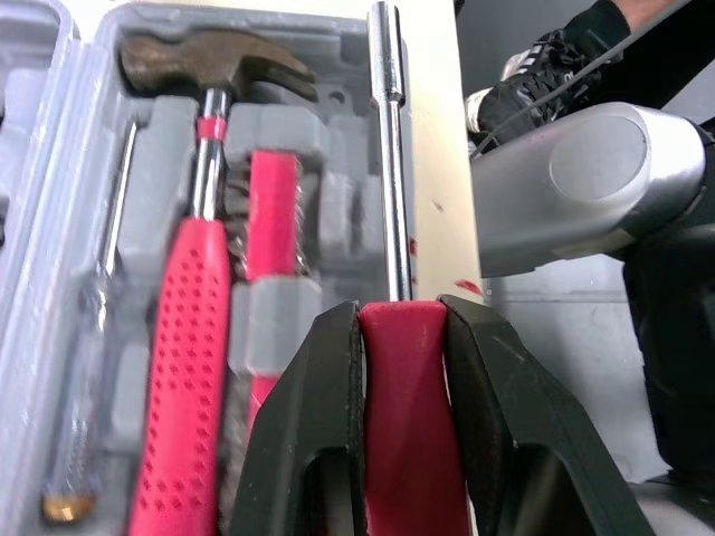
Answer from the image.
How far does the surface at x=547, y=137 lie from the point of view of this shot?
Answer:
28.9 centimeters
Need depth of the surface at x=246, y=150 from the camera.
Answer:
15.1 centimeters
The surface at x=121, y=376 is how far from the camera?
Answer:
12.9 centimeters
Where along the depth axis is the surface at x=248, y=365, counting from the camera?
Answer:
12.9 centimeters
In the actual world, the surface at x=246, y=150 is how far from the surface at x=270, y=209?
Answer:
2.5 centimeters
Please report the distance between the lens and the surface at x=78, y=372.
Answer:
12.6 centimeters
